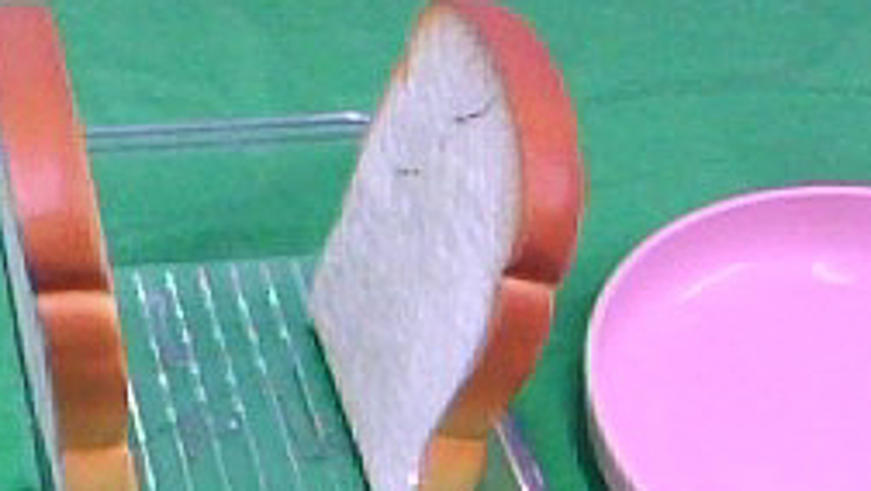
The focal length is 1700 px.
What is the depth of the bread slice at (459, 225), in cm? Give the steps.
True size ≈ 13.7 cm
Opposite edges: (367, 482), (530, 30)
Size in the image = √((530 - 367)² + (482 - 30)²) = 480 px
Distance = focal length × true size / size in the image = 1700 × 13.7 / 480 = 48.5 cm
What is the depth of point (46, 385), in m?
0.43
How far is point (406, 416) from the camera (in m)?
0.48
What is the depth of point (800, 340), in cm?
56.3
